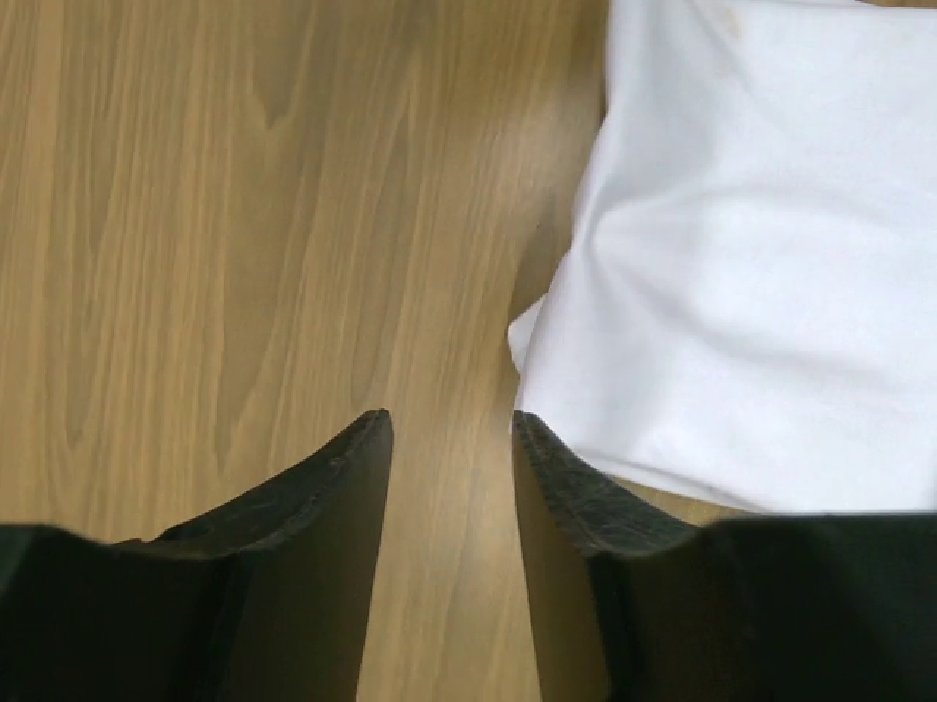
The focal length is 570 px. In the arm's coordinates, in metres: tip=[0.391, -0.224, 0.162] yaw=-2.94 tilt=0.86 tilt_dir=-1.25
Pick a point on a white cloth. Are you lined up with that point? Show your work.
White cloth: pixel (726, 344)
Spot straight below the gripper: (503, 380)
Offset right in the image ≈ 0.098 m
Offset up in the image ≈ 0.019 m
Image right, in the arm's axes = (cos(yaw), sin(yaw)) = (cos(-2.94), sin(-2.94)) = (-0.980, -0.200)
Image up, in the arm's axes = (-sin(yaw), cos(yaw)) = (0.200, -0.980)
Move = offset right × image right + offset up × image up = 0.098 × (-0.980, -0.200) + 0.019 × (0.200, -0.980) = (-0.092, -0.038) m
New position = tip + move = (0.391, -0.224) + (-0.092, -0.038) = (0.299, -0.262) m
Length of the move = √((-0.092)² + (-0.038)²) = 0.100 m
Lined up (within 0.02 m)? 0.100 ≥ 0.02, so no
